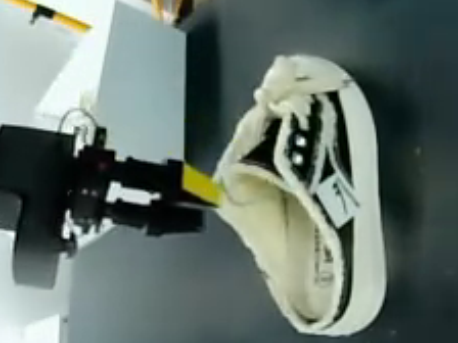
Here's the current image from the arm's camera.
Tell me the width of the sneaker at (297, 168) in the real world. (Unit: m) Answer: Approximately 0.122 m.
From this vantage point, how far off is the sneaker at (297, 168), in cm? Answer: Approximately 28.9 cm.
